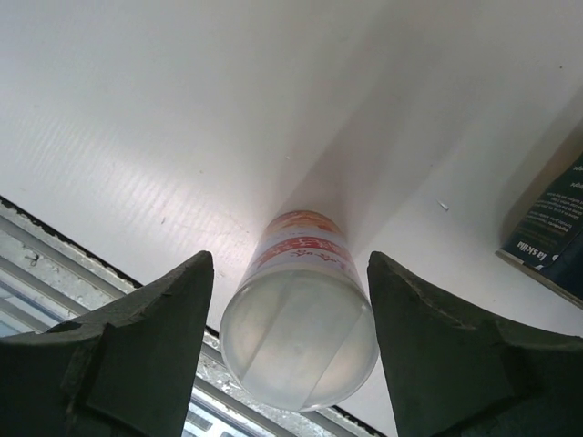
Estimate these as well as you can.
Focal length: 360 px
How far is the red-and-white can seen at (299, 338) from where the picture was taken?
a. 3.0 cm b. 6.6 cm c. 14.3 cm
c
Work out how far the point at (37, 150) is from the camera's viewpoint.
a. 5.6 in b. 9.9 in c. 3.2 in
b
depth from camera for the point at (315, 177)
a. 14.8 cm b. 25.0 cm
b
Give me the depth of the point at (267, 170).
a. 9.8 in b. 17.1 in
a
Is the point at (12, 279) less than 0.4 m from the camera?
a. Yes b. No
a
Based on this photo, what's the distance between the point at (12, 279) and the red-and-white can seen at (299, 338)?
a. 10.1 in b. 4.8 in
a
